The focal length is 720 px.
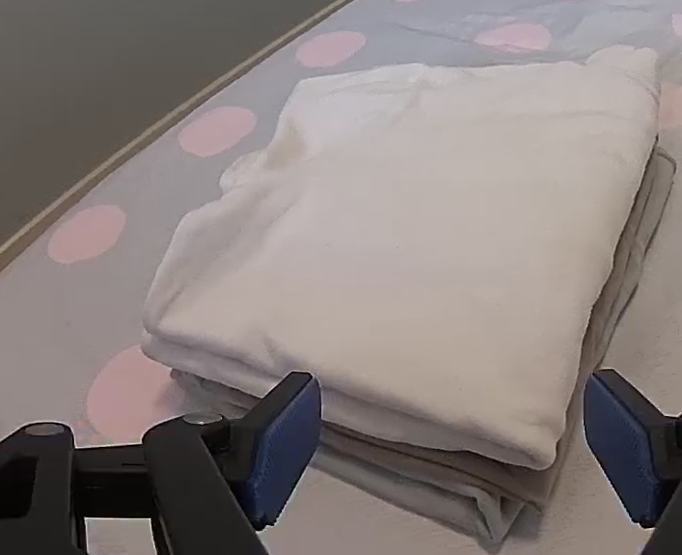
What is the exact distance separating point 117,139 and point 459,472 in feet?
4.659

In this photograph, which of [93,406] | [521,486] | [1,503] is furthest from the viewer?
[93,406]

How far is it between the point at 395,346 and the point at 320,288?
5.3cm

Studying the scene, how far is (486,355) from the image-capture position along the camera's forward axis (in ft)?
0.985

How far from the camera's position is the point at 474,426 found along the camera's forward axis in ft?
0.936

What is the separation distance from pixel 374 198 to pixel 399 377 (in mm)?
113

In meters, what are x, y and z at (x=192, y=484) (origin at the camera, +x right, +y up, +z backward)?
(-0.019, -0.026, -0.088)

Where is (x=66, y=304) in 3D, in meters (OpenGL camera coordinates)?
(-0.204, -0.023, -0.508)

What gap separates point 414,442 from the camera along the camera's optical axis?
0.312m

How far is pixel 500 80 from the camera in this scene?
0.450m

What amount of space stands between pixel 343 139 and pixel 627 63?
0.193m

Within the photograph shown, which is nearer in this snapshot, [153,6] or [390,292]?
[390,292]

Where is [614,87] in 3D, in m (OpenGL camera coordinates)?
(0.168, 0.117, -0.413)

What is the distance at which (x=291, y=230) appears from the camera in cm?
38.1

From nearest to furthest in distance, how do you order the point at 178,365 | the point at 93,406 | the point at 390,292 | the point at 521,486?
the point at 521,486 < the point at 390,292 < the point at 178,365 < the point at 93,406

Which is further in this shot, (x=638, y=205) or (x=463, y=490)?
(x=638, y=205)

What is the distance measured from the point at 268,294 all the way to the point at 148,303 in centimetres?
6.7

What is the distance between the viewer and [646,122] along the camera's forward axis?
0.396 metres

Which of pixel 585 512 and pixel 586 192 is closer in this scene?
pixel 585 512

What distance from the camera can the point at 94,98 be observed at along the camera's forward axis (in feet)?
4.805

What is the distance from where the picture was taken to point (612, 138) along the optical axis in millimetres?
381

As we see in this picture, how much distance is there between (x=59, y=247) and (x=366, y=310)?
338 millimetres

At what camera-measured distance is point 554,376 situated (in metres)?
0.289
